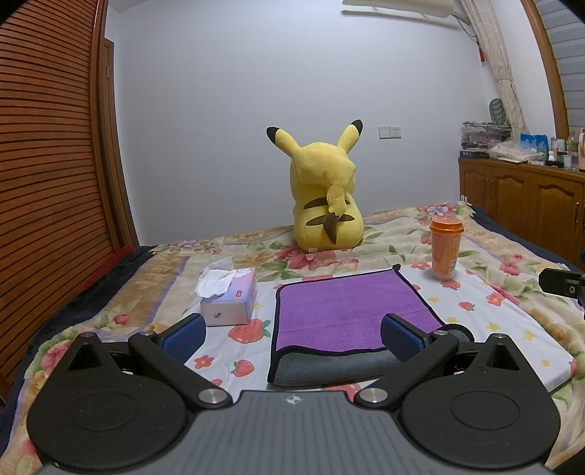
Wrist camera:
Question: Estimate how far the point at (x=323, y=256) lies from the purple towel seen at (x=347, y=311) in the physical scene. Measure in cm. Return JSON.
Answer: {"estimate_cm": 34.1}

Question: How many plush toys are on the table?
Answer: Just one.

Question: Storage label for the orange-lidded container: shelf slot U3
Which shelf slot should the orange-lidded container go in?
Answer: It should go in shelf slot U3.

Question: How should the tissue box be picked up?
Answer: Grip it gently by its sides so the cardboard isn't crushed, and avoid pulling on the tissue sticking out of the top.

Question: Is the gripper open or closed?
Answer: The gripper is open, with a gap between its two jaws.

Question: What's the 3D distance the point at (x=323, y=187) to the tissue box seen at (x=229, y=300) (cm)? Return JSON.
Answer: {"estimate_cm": 50.6}

